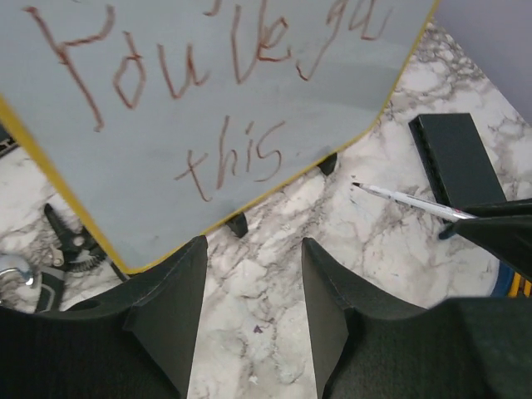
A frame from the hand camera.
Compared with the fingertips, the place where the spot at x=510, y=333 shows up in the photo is lower.
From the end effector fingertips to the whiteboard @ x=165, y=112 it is 98 millimetres.
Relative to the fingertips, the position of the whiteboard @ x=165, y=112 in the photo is higher.
